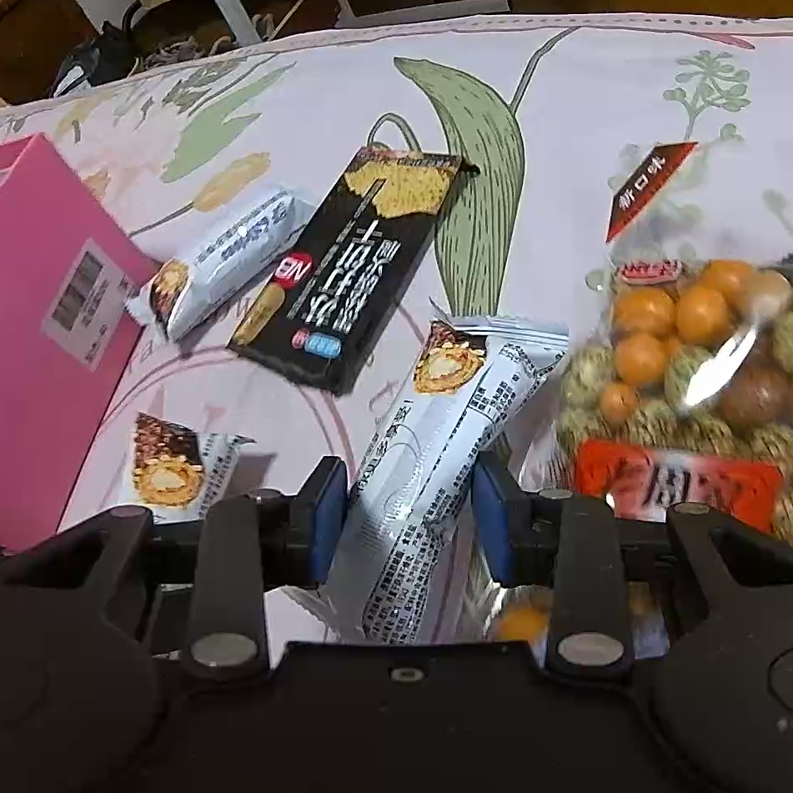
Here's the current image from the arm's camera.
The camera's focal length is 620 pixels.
**How big is the small packet near (213, 269) along its longest side? (Unit: centimetres)**
9.2 cm

**I'm trying to tell which is farther from the camera, the small packet near (213, 269) or the large noodle packet near (477, 371).**
The small packet

